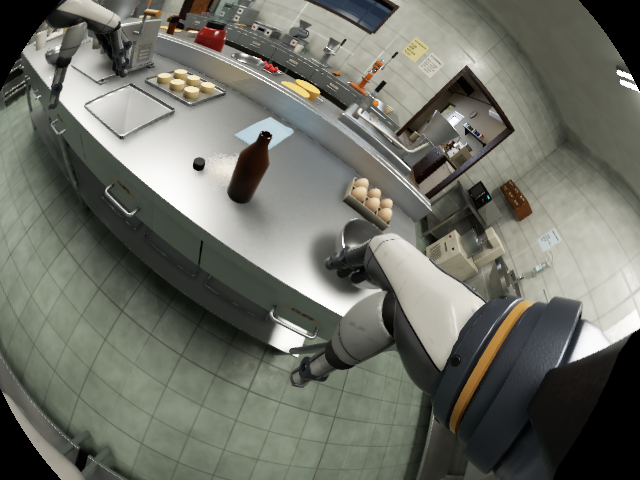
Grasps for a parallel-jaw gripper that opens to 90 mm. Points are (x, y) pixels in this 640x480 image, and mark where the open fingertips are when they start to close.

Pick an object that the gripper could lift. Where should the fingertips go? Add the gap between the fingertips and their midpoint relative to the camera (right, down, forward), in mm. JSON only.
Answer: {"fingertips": [[247, 136], [277, 159]], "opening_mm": 70, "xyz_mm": [-97, -154, 323]}

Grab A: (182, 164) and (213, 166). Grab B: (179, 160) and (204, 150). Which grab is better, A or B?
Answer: A

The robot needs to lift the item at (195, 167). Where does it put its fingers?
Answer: [[188, 165], [208, 167]]

